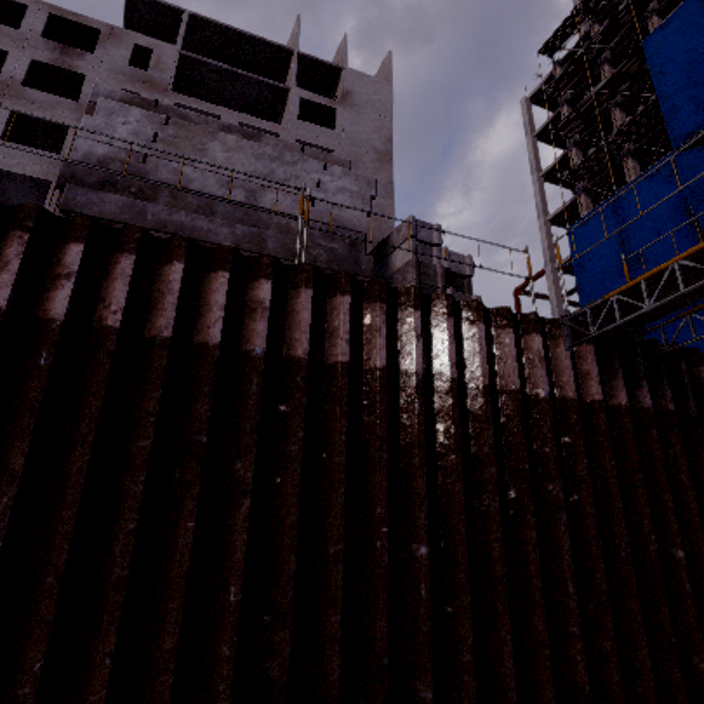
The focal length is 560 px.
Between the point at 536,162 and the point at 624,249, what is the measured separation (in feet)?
48.3

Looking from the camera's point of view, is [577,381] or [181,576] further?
[577,381]

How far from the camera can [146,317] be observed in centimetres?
612

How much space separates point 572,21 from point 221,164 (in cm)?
4012

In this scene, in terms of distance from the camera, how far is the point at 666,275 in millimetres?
6547

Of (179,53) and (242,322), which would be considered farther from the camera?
(179,53)

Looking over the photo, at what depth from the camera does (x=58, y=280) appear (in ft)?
19.1

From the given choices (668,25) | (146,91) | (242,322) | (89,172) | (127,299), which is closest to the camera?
(127,299)

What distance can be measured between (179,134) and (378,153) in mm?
34976

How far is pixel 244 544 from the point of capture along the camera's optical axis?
5.64m

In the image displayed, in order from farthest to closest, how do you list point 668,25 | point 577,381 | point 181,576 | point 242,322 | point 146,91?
point 146,91, point 668,25, point 577,381, point 242,322, point 181,576

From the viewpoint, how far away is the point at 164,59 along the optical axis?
35908 mm

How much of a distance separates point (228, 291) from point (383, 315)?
1.94 meters

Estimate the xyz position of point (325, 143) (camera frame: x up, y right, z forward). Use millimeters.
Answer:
(14991, -1794, 38717)

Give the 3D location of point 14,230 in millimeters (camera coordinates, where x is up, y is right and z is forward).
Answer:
(1260, -3401, 5800)

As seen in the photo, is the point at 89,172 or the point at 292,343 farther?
the point at 89,172

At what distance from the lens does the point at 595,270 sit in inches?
1221

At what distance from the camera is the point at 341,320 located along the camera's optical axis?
683 cm

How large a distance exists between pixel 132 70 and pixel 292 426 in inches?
1442

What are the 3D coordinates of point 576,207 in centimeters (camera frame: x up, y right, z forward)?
(1018, 1581, 3730)

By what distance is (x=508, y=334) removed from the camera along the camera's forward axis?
7.76 metres

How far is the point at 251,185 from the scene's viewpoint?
307 inches

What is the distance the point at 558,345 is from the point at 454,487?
2.90 meters
